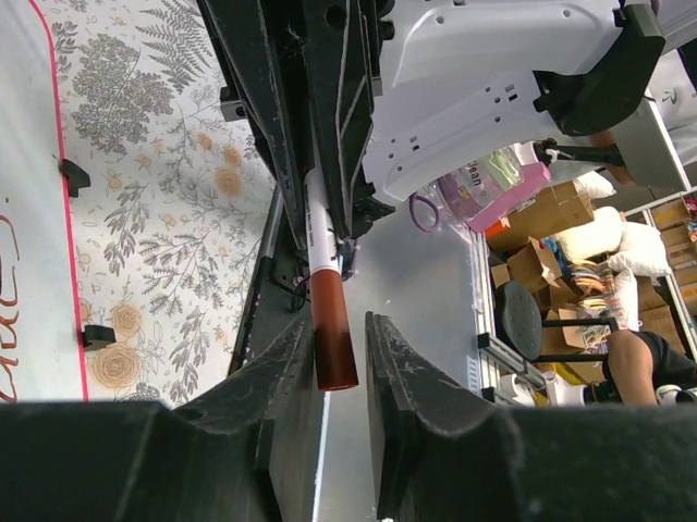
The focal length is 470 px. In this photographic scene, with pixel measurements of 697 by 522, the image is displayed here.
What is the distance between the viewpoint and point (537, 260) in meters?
3.065

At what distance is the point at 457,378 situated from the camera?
812 mm

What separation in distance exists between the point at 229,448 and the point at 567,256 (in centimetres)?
381.6

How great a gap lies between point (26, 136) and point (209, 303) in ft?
0.728

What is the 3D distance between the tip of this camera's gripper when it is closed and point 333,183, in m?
0.056

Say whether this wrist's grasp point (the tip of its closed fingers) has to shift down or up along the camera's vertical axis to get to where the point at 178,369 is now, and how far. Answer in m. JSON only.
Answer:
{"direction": "down", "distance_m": 0.082}

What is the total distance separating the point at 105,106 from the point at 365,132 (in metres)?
0.385

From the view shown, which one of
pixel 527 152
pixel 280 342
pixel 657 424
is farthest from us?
pixel 527 152

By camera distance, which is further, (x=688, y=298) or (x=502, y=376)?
(x=688, y=298)

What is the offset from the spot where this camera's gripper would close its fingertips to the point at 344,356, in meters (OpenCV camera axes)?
(0.000, 0.008, -0.008)

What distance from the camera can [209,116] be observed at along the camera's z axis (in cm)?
59.2

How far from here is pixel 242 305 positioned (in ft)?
1.723

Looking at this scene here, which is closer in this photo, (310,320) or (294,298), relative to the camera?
(310,320)

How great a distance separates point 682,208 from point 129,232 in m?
4.430

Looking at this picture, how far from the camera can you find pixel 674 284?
11.459ft

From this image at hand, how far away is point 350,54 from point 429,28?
0.486 feet

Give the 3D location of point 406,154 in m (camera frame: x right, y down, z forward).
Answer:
(0.063, -0.114, 0.504)

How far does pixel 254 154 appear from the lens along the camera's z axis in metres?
0.629

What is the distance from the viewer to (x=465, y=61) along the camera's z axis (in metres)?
0.345

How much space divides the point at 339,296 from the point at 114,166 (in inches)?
15.86

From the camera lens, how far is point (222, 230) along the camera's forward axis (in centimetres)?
54.2

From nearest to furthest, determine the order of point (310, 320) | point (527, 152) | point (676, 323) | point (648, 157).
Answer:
point (310, 320), point (648, 157), point (527, 152), point (676, 323)

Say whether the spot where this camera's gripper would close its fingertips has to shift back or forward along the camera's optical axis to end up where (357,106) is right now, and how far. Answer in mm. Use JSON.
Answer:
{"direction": "forward", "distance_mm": 64}

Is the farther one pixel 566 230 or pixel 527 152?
pixel 566 230

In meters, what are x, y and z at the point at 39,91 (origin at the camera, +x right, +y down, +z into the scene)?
(-0.253, -0.139, 0.382)

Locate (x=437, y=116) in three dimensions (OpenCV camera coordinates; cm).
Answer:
(9.3, -15.2, 49.3)

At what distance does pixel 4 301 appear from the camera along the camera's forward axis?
0.903 feet
